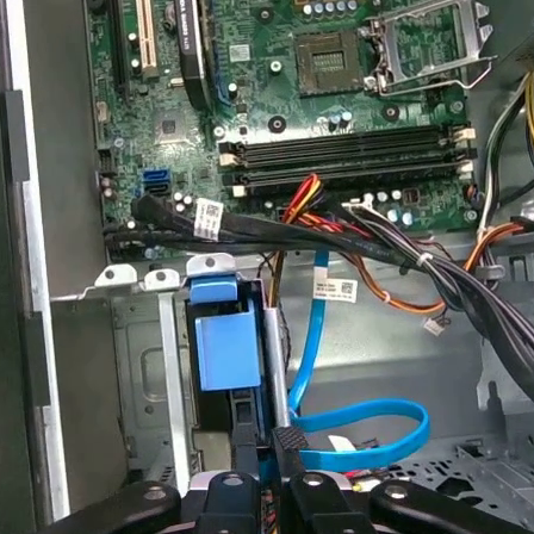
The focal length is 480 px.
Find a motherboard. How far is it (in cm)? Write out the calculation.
Position in the image: (238, 86)
Endpoints: (94, 103), (465, 103)
Size in pixels = 465 − 94 = 371 px
True size ≈ 24.2 cm
Depth = focal length × true size / size in pixels = 480 × 24.2 / 371 = 31.3 cm
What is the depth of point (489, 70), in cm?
28.7
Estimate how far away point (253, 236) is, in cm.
23.9
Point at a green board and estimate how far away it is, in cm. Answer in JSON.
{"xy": [154, 130], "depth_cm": 31.2}
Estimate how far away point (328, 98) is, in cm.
31.2
